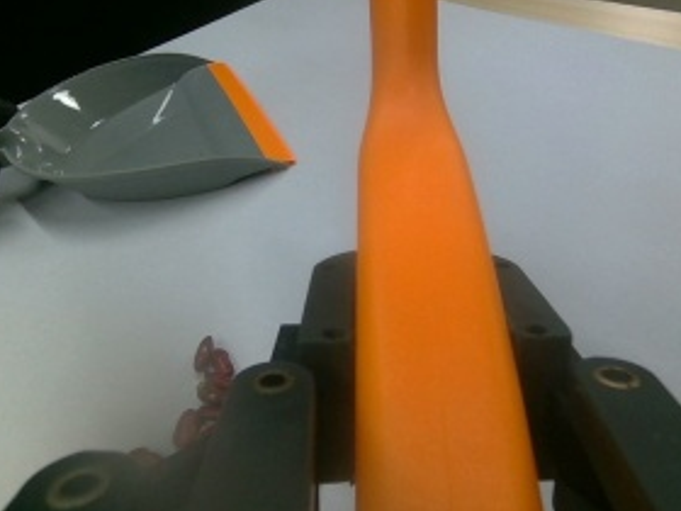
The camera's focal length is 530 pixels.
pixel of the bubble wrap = no bubble wrap visible
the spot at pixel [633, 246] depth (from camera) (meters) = 0.210
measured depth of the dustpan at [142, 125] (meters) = 0.376
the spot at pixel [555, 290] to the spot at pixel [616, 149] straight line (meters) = 0.103
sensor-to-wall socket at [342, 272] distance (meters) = not in frame
